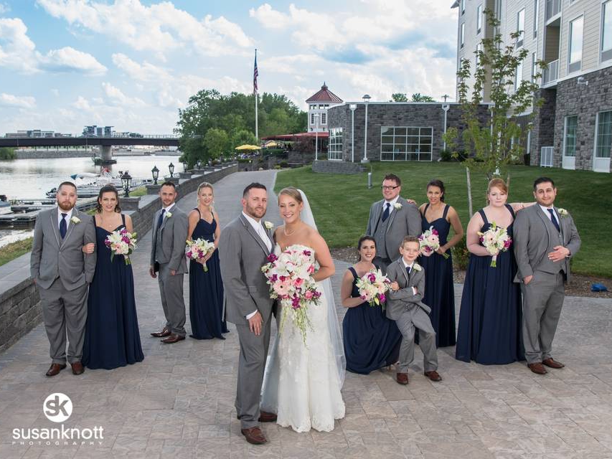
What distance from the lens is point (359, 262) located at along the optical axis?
6.92 m

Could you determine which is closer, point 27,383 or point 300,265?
point 300,265

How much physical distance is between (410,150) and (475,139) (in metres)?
30.2

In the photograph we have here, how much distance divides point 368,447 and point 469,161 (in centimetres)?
951

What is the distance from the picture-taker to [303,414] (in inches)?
211

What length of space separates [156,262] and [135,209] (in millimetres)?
9239

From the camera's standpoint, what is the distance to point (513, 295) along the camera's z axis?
7.18m

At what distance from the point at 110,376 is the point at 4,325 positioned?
184 centimetres

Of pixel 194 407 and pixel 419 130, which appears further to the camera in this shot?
pixel 419 130

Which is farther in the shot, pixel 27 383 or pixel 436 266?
pixel 436 266

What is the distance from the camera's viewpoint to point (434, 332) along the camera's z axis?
6.72 m

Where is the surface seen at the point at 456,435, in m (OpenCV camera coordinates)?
(1.34, 1.84, 5.29)

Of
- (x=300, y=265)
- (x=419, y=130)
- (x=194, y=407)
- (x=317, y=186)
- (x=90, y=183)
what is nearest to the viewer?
(x=300, y=265)

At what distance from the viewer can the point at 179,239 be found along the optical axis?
26.2ft

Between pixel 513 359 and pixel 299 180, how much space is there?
32418 mm

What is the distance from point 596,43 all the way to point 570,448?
996 inches

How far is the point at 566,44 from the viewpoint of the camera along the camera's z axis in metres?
29.0

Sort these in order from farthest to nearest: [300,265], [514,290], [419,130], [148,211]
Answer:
[419,130], [148,211], [514,290], [300,265]

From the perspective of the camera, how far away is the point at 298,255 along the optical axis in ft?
16.2

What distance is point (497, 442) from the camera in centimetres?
518

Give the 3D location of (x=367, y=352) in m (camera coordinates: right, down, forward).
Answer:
(0.71, 1.42, 6.86)

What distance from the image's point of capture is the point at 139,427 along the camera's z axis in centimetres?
540

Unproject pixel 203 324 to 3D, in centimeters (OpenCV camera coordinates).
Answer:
(-141, 131, 814)
